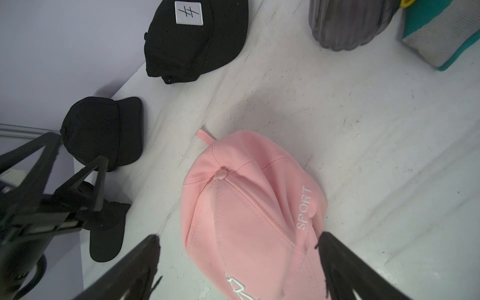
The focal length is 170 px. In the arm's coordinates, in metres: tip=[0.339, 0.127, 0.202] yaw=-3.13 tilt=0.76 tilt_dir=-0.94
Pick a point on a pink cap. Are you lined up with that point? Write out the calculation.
Pink cap: at (252, 199)
Spot straight below the gripper: (277, 213)
Gap right in the picture: about -0.023 m
Gap up in the picture: about 0.011 m
Picture right, in the arm's axes = (cos(yaw), sin(yaw)) = (cos(-3.13), sin(-3.13)) = (-1.000, -0.012)
Picture up, in the arm's axes = (-sin(yaw), cos(yaw)) = (0.012, -1.000)
Move = gap right * picture right + gap up * picture up = -0.023 * (-1.000, -0.012) + 0.011 * (0.012, -1.000) = (0.023, -0.011) m
Target = tip + move = (0.339, 0.127) + (0.023, -0.011) = (0.362, 0.116) m
Length of the move = sqrt(0.023^2 + (-0.011)^2) = 0.025 m
Lined up (within 0.02 m)? 0.025 >= 0.02, so no
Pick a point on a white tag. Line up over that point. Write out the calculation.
White tag: at (189, 16)
Spot straight below the gripper: (277, 213)
Gap right in the picture: about -0.176 m
Gap up in the picture: about 0.313 m
Picture right, in the arm's axes = (cos(yaw), sin(yaw)) = (cos(-3.13), sin(-3.13)) = (-1.000, -0.012)
Picture up, in the arm's axes = (-sin(yaw), cos(yaw)) = (0.012, -1.000)
Move = gap right * picture right + gap up * picture up = -0.176 * (-1.000, -0.012) + 0.313 * (0.012, -1.000) = (0.180, -0.311) m
Target = tip + move = (0.339, 0.127) + (0.180, -0.311) = (0.519, -0.184) m
Length of the move = sqrt(0.180^2 + (-0.311)^2) = 0.359 m
Lined up before moving (within 0.02 m)? 0.359 >= 0.02, so no
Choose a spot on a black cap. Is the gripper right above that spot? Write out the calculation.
Black cap: at (185, 50)
Spot straight below the gripper: (277, 213)
Gap right in the picture: about -0.187 m
Gap up in the picture: about 0.253 m
Picture right, in the arm's axes = (cos(yaw), sin(yaw)) = (cos(-3.13), sin(-3.13)) = (-1.000, -0.012)
Picture up, in the arm's axes = (-sin(yaw), cos(yaw)) = (0.012, -1.000)
Move = gap right * picture right + gap up * picture up = -0.187 * (-1.000, -0.012) + 0.253 * (0.012, -1.000) = (0.190, -0.251) m
Target = tip + move = (0.339, 0.127) + (0.190, -0.251) = (0.529, -0.124) m
Length of the move = sqrt(0.190^2 + (-0.251)^2) = 0.315 m
Lined up (within 0.02 m)? 0.315 >= 0.02, so no
